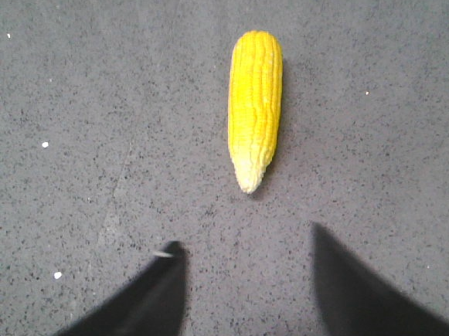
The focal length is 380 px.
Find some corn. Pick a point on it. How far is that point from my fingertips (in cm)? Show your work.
Where the fingertips would meet: pixel (254, 266), depth ≈ 11.7 cm
Corn: pixel (255, 95), depth ≈ 33.3 cm
Ahead = object depth - fingertip depth = 33.3 - 11.7 = 21.6 cm
Right of the fingertips ≈ 0.6 cm
Down from the fingertips ≈ -9.0 cm
Total distance = sqrt(ahead^2 + right^2 + down^2) = sqrt(21.6^2 + 0.6^2 + (-9.0)^2) = 23.4 cm
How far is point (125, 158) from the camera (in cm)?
34.9
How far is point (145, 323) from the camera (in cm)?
7.2
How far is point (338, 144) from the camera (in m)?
0.356
